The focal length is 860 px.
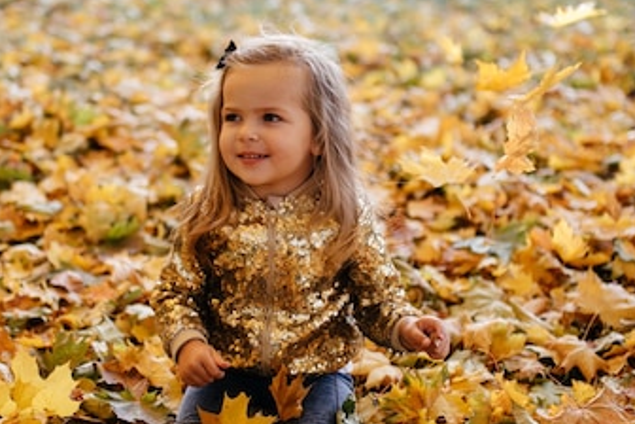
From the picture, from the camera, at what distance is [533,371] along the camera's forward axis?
217 centimetres

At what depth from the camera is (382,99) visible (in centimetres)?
483

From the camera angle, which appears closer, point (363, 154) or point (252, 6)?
point (363, 154)

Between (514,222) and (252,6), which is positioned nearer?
(514,222)

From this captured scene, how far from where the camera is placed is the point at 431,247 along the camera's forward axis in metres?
2.81

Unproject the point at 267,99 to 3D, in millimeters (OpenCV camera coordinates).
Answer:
(-104, -231, 1768)

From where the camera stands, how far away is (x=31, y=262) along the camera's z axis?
268 centimetres

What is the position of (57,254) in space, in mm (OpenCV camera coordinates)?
(-821, 134, 2686)

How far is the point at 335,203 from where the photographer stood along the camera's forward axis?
6.10ft

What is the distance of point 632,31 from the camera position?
6.74 metres

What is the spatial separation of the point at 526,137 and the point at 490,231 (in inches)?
30.8

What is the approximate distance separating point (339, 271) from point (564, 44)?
4985mm

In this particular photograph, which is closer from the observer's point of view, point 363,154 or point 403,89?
point 363,154

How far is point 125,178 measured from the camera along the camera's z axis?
345 cm

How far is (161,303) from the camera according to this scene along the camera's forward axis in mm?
1806

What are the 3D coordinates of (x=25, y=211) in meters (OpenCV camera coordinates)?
(-1.04, 0.00, 3.02)

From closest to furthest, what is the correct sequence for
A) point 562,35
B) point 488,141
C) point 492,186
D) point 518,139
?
point 518,139 → point 492,186 → point 488,141 → point 562,35

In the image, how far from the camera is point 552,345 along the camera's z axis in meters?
2.24

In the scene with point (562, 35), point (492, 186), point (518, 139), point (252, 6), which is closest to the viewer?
point (518, 139)

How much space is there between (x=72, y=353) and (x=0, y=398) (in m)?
0.32

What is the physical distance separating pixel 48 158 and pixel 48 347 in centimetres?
157

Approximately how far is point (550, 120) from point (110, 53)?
2.96m

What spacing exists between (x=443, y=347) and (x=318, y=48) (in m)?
0.69
